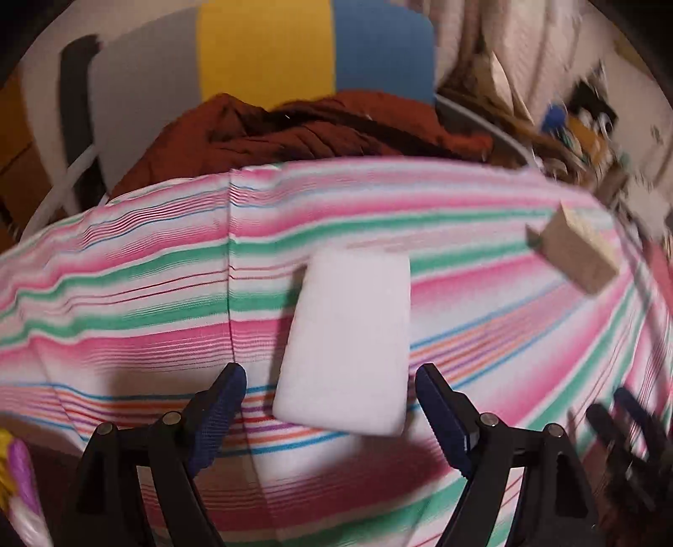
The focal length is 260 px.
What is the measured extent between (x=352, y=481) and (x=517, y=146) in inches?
31.09

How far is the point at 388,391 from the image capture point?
0.347ft

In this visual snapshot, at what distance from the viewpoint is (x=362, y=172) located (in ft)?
0.780

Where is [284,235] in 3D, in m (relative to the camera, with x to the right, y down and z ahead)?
(-0.033, -0.042, 0.180)

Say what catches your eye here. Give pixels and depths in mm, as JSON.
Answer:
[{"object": "striped cloth", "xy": [126, 295], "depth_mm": 139}, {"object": "flat white block", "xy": [347, 337], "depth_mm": 117}]

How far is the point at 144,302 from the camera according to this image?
13.7 cm

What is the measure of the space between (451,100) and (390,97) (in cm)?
75.5

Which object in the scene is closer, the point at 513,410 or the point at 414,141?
the point at 513,410

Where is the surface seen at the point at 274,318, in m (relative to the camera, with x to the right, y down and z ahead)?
(-0.031, 0.013, 0.142)

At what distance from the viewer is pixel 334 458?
10.2 centimetres

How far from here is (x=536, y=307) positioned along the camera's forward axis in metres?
0.160

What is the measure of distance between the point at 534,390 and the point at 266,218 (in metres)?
0.231

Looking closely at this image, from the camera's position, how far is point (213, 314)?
0.138 meters

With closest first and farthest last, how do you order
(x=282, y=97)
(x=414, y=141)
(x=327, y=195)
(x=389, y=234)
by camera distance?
(x=389, y=234), (x=327, y=195), (x=414, y=141), (x=282, y=97)

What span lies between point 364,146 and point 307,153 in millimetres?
88

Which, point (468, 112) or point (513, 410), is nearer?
point (513, 410)

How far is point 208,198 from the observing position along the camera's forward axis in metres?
0.200

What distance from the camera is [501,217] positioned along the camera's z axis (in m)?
0.224
